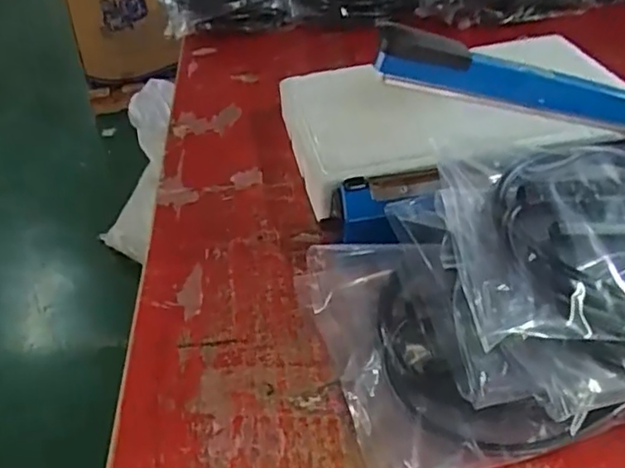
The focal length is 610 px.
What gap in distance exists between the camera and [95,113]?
2507mm

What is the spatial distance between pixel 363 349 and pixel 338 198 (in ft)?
0.624

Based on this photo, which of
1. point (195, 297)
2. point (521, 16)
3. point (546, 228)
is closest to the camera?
point (546, 228)

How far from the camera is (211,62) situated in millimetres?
1153

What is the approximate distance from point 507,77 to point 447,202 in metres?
0.159

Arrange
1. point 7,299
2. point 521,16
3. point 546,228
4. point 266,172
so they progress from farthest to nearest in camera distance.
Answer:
point 7,299 > point 521,16 > point 266,172 > point 546,228

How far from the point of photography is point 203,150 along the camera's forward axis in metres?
0.944

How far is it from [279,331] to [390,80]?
268 millimetres

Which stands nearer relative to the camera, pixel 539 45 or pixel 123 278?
pixel 539 45

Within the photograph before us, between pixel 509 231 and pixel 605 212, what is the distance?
0.092 metres

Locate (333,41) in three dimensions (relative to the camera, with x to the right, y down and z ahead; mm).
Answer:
(37, -367, 1168)

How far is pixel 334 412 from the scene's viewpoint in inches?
21.03

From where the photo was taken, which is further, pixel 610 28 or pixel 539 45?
pixel 610 28

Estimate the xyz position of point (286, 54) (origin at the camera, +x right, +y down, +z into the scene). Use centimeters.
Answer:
(-5.0, -33.0, 111.7)

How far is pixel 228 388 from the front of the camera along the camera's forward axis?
1.813 ft

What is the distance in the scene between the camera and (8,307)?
170.0 cm

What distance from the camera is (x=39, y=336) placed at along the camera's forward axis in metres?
1.653

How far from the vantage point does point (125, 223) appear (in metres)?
1.679

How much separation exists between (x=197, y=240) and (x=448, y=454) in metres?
0.381

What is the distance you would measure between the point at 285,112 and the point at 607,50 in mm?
719

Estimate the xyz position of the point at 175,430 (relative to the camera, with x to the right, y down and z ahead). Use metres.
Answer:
(-0.120, 0.171, 0.515)

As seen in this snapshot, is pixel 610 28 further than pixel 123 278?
No

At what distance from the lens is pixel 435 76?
1.965 feet
